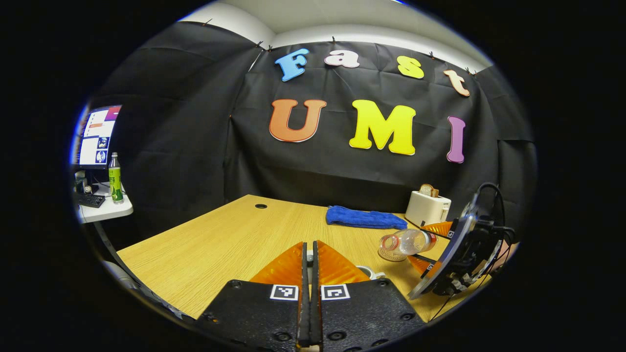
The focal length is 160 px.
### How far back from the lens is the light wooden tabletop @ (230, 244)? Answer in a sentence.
Its depth is about 12 in.

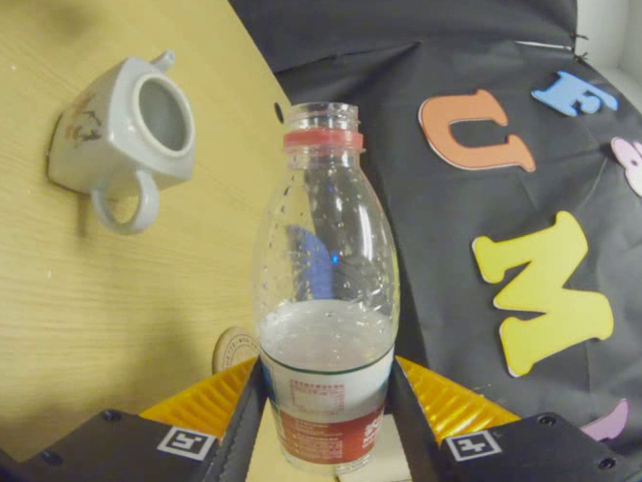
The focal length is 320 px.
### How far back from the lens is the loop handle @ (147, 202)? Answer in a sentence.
Its depth is about 4 in.

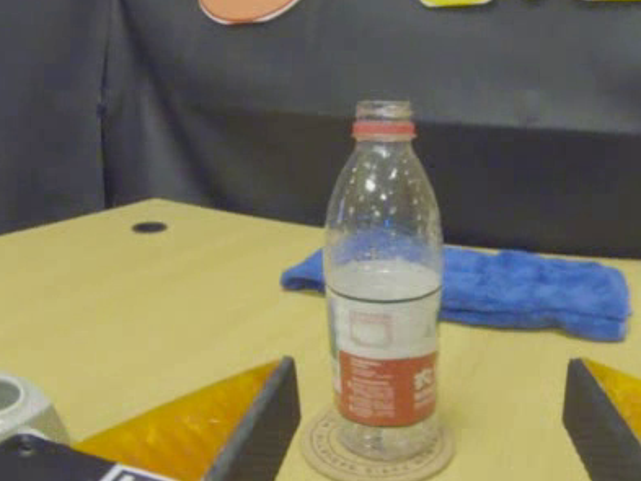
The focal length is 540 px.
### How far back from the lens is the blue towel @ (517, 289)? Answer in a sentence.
Its depth is about 18 in.

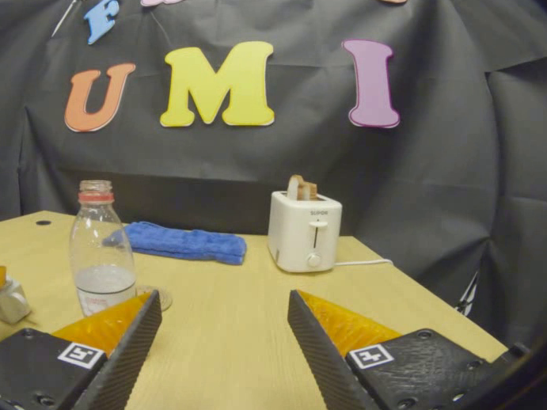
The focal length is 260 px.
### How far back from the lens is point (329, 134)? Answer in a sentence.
Its depth is about 24 in.

